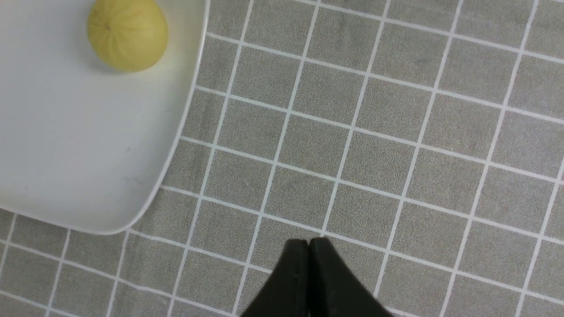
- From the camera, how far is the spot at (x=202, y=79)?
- 31.6 centimeters
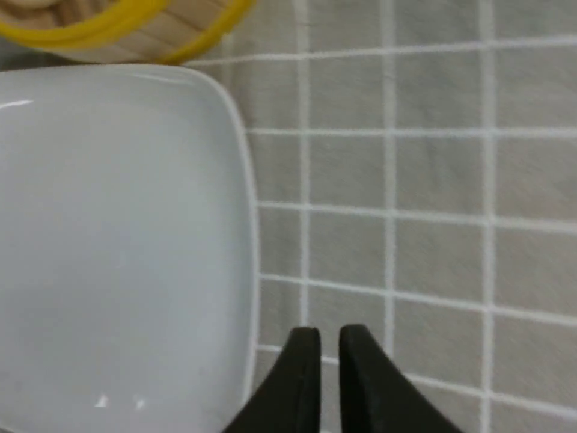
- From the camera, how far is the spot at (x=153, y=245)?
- 34.9 centimeters
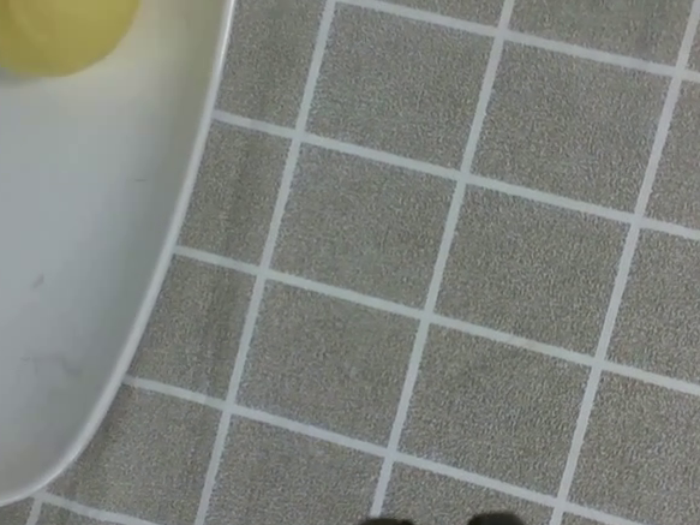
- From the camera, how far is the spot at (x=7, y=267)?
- 32.4 centimeters
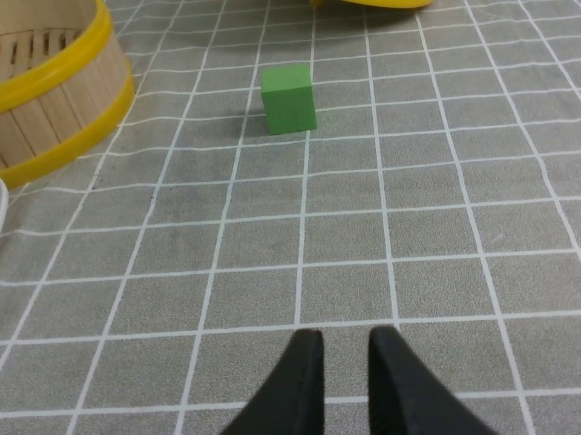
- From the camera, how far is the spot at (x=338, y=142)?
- 39.4 centimeters
